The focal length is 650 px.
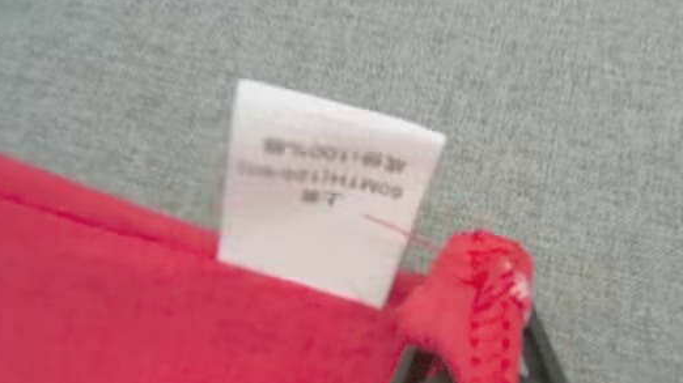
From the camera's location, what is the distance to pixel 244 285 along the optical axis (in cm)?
12.0

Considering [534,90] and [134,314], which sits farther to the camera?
[534,90]

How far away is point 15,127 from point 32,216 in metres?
0.025

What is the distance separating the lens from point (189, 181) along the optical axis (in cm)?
13.9

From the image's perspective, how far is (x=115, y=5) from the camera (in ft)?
0.548

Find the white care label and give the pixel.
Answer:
(322, 188)

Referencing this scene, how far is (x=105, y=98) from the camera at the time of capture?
0.152m

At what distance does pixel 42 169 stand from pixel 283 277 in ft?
0.195

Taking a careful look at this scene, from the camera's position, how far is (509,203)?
0.429ft

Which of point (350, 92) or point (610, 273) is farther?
point (350, 92)

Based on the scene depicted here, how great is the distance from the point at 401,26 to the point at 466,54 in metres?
0.018

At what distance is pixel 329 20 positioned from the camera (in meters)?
0.161

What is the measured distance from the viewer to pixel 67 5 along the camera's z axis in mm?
168

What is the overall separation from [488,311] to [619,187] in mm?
65

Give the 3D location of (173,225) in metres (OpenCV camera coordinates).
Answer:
(-0.031, 0.007, 0.130)

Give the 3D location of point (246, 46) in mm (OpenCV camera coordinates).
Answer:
(-21, -33, 158)

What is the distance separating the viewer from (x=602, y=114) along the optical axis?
0.464ft

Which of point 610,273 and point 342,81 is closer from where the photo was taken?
point 610,273

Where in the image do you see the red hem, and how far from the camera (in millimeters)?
(472, 326), 81 millimeters
